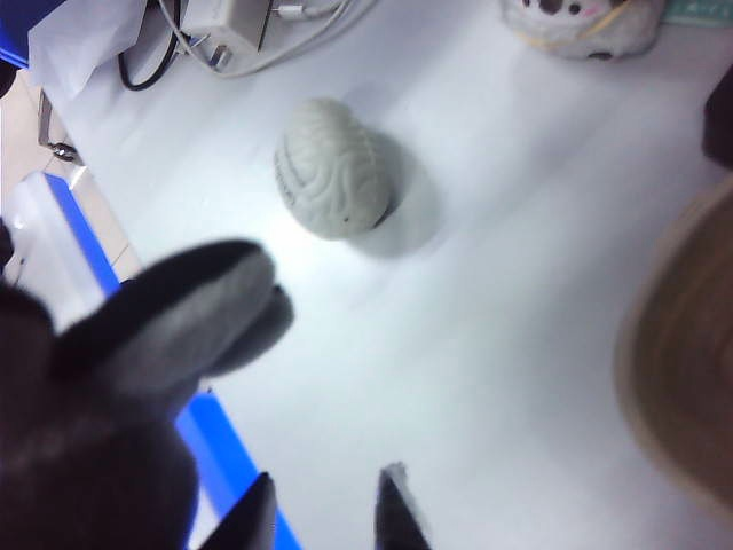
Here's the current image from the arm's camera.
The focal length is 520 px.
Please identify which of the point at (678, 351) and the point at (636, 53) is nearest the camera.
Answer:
The point at (678, 351)
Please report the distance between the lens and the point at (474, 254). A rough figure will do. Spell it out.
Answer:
Twenty-five centimetres
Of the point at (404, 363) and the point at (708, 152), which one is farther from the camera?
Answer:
The point at (404, 363)
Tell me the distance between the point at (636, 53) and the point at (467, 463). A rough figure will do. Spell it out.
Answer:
Nineteen centimetres
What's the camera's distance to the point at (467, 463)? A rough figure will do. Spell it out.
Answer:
Twenty-three centimetres
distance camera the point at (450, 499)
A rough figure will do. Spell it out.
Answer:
Twenty-three centimetres
